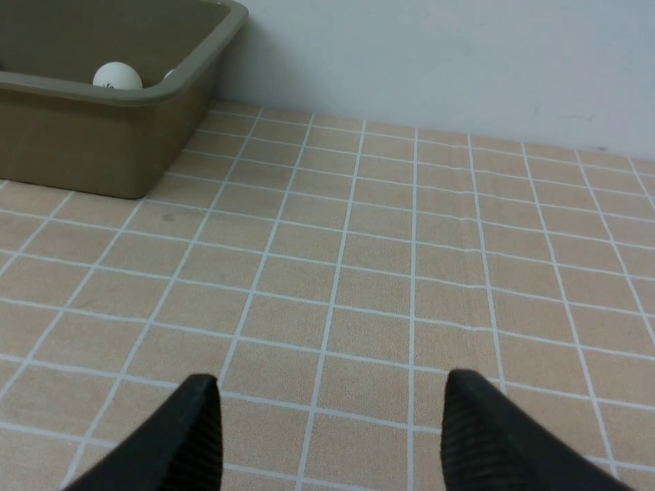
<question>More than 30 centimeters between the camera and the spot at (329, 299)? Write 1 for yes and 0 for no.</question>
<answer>1</answer>
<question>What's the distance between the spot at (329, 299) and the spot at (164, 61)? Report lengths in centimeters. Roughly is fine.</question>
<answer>Straight line: 30 centimeters.</answer>
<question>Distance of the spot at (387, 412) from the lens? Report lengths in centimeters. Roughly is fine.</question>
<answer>Around 30 centimeters.</answer>
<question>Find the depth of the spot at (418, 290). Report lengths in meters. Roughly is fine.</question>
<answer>The camera is 0.39 meters from the spot at (418, 290).</answer>
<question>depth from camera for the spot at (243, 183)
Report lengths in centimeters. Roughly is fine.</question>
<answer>Somewhere near 47 centimeters.</answer>
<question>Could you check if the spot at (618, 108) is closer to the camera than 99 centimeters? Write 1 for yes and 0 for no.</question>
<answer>1</answer>
